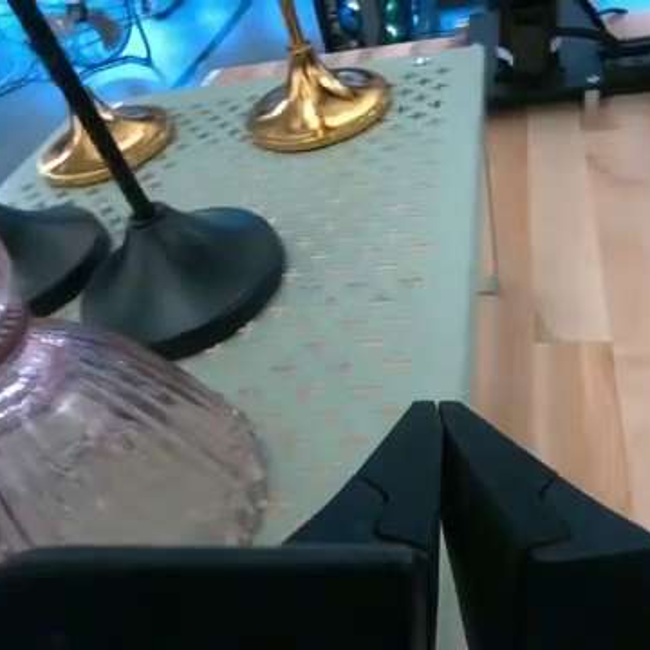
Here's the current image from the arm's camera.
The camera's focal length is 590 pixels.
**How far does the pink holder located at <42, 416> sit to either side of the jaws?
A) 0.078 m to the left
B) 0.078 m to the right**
A) 0.078 m to the left

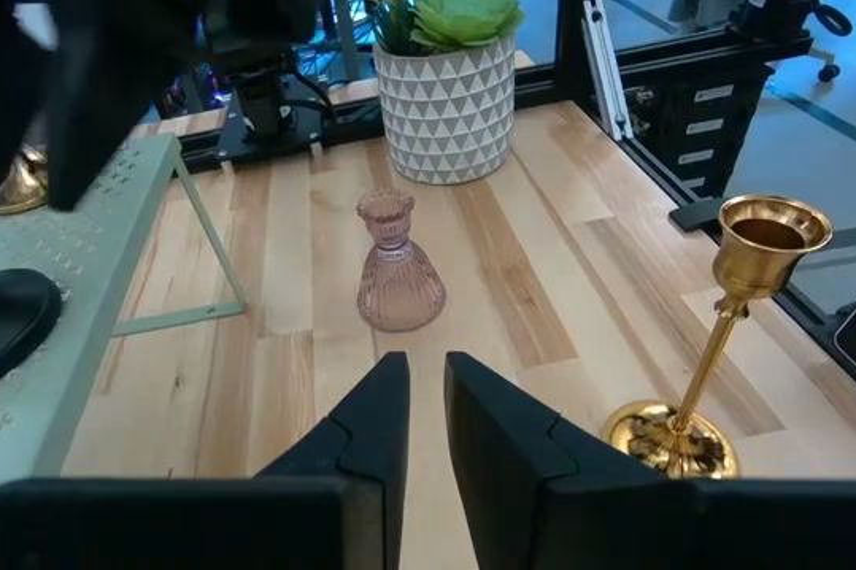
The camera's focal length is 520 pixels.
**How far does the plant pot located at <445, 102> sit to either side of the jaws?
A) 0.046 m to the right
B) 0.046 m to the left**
A) 0.046 m to the right

